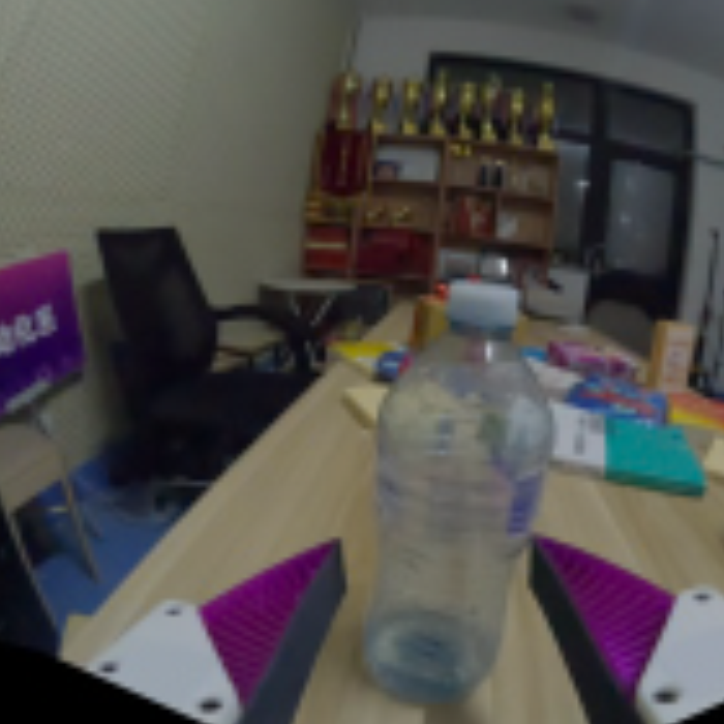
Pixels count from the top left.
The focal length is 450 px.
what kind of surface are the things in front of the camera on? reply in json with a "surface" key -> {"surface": "light wooden table"}
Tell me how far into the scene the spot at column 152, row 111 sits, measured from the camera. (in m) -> 1.42
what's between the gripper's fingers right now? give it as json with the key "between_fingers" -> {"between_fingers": "clear plastic bottle"}
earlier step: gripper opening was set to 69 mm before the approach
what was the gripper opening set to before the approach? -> it was set to 69 mm.
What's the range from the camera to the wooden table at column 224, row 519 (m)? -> 0.33
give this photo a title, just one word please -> bottle
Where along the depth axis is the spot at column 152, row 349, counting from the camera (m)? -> 1.26
